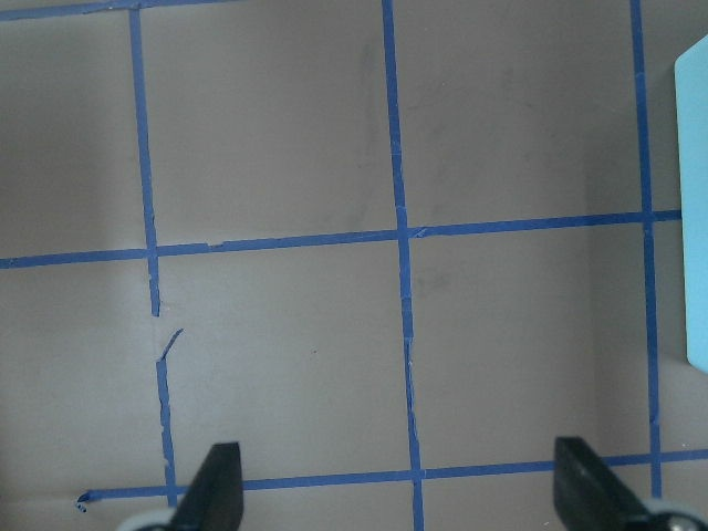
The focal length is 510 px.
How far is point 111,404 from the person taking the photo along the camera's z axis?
1.675ft

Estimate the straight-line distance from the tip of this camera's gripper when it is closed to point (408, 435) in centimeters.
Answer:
37.0

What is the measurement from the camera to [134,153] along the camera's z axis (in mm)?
496

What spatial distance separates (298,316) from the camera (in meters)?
0.505

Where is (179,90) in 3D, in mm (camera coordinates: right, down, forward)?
(-175, -166, 493)

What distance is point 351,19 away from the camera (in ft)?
1.603

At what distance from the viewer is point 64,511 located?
0.517 metres

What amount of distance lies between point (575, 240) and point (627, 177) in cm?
7.8

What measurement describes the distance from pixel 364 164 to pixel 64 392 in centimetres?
37.5

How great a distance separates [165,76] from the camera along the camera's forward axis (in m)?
0.492

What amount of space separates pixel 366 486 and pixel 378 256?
232mm

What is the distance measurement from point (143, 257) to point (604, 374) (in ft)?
1.541

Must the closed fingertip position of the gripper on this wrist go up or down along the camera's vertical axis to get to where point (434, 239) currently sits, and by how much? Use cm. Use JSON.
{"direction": "up", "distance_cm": 8.2}

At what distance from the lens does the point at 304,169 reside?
0.497 m

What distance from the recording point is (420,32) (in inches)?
19.23

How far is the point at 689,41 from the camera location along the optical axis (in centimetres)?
48.6

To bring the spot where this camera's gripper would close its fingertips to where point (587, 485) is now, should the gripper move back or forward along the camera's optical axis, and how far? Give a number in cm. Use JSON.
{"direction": "back", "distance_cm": 3.6}

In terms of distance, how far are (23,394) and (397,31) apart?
1.689 feet

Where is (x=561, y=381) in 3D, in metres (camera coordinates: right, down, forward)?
(0.199, 0.118, 0.506)

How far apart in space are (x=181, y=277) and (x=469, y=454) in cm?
33.5

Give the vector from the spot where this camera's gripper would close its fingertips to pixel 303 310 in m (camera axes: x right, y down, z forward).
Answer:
(-0.067, -0.012, 0.345)

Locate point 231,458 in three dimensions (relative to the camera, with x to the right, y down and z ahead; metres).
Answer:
(-0.034, 0.052, 0.135)
